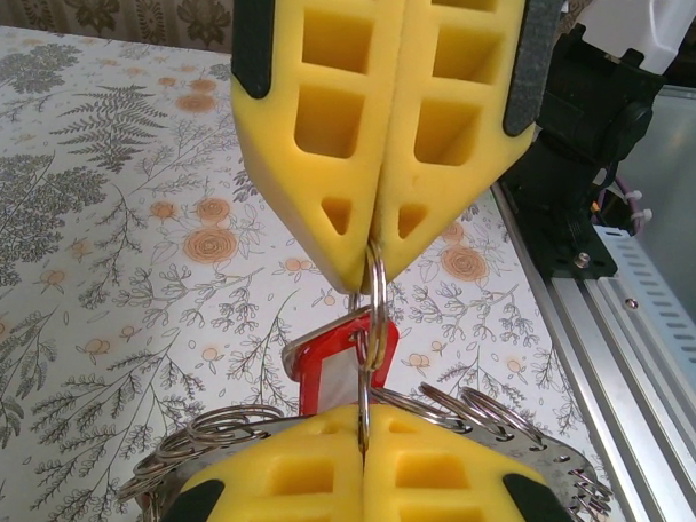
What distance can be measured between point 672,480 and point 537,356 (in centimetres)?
10.2

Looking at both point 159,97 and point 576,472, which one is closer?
point 576,472

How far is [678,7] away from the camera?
288 mm

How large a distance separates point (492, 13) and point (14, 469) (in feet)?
0.923

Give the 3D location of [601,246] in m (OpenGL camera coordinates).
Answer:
(0.227, 0.013, -0.393)

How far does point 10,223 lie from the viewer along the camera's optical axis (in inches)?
13.02

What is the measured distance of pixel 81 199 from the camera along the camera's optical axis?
35.8 cm

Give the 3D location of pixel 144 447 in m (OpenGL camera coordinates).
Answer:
(-0.108, -0.099, -0.236)

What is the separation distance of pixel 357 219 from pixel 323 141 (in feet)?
0.063

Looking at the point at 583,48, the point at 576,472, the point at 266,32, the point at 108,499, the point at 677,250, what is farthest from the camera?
the point at 677,250

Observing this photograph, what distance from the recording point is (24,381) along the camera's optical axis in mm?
252

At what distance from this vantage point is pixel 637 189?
487mm

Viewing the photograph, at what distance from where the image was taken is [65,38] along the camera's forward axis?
54.1 cm

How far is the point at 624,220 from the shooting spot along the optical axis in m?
0.441

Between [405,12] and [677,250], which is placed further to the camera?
[677,250]

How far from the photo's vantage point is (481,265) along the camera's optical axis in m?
0.368

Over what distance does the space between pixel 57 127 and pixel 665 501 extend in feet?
1.815

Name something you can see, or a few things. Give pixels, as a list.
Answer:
- red key tag (329, 372)
- keyring (203, 441)
